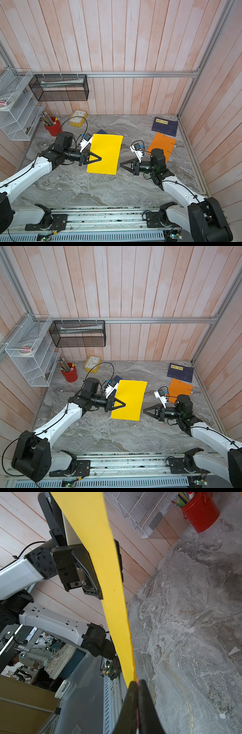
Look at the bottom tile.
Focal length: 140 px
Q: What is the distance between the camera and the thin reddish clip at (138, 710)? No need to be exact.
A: About 7 cm
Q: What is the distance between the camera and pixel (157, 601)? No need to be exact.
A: About 53 cm
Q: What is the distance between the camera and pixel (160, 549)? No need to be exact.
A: About 68 cm
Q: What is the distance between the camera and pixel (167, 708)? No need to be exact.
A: About 28 cm
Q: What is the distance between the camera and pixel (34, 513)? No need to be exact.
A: About 63 cm
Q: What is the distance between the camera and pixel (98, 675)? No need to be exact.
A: About 64 cm
